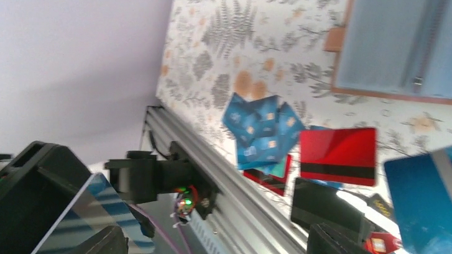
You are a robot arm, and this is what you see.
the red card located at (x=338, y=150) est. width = 5.3 centimetres
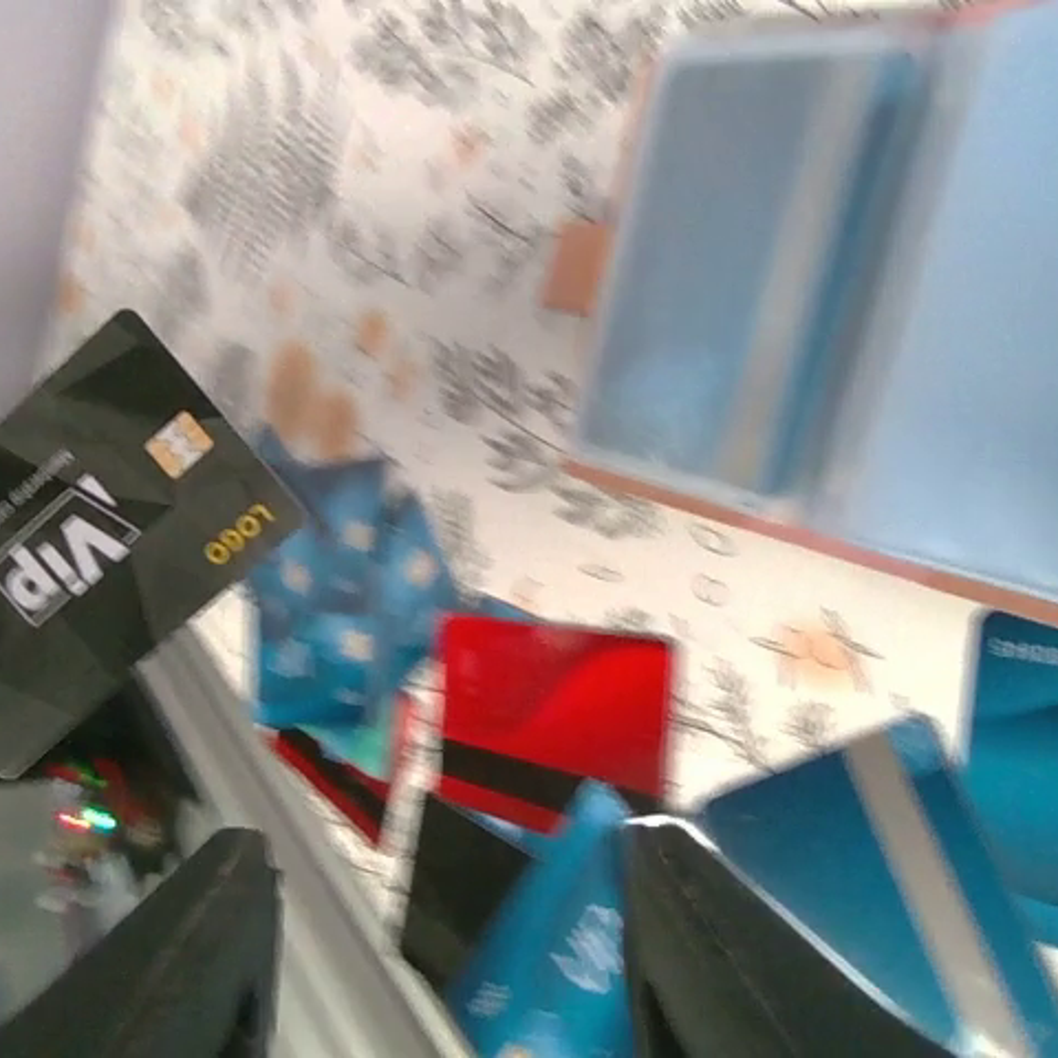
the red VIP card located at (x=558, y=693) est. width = 5.3 centimetres
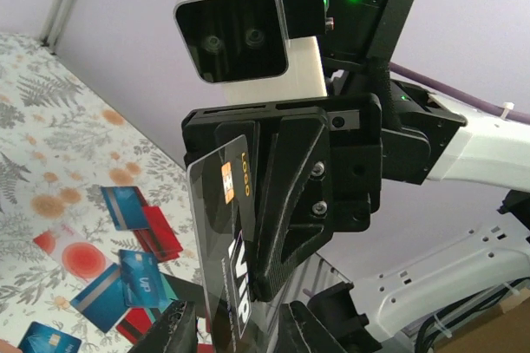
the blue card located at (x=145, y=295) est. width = 5.3 centimetres
